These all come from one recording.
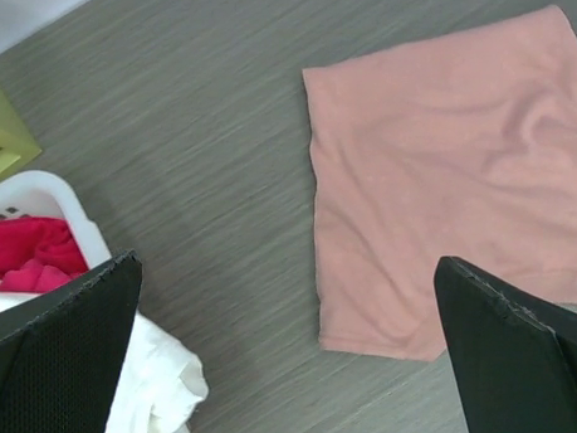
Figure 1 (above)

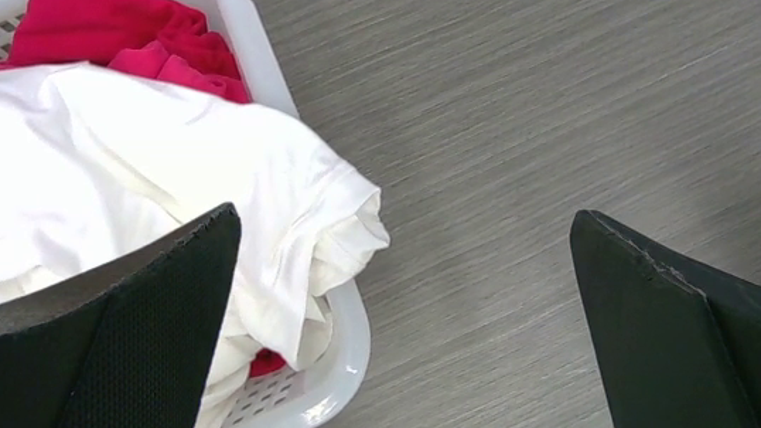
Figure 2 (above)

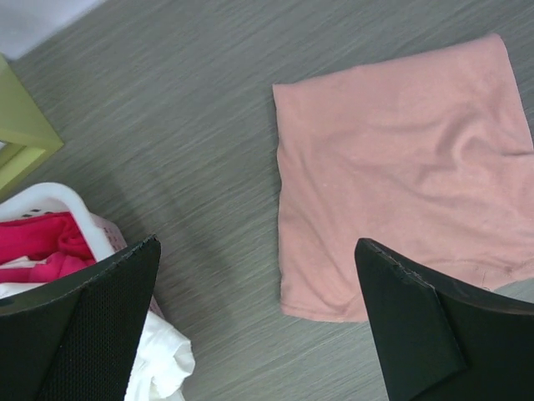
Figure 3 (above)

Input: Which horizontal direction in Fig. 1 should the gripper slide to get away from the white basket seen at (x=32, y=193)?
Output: Right
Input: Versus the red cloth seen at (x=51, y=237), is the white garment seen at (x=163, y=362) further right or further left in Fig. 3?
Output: Right
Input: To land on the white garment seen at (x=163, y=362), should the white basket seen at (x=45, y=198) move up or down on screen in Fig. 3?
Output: Down
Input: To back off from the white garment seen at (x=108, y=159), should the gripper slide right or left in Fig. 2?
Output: Right
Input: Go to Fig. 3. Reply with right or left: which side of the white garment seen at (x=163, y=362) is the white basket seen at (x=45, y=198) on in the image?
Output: Left
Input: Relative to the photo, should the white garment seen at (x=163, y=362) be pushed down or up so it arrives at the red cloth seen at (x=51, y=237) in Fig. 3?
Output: Up
